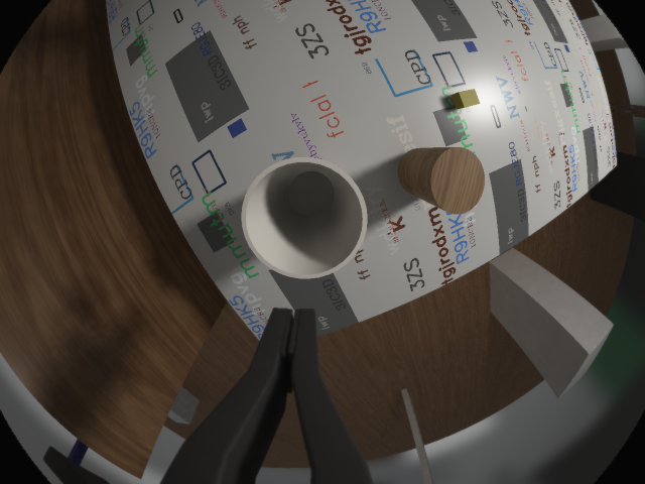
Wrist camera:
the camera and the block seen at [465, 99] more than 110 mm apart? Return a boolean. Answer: True
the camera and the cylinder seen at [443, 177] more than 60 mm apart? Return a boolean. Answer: True
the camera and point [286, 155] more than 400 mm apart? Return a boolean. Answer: False
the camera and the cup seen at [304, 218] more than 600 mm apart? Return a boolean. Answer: False
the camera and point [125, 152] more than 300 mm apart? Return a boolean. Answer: True
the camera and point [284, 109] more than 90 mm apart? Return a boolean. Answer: True
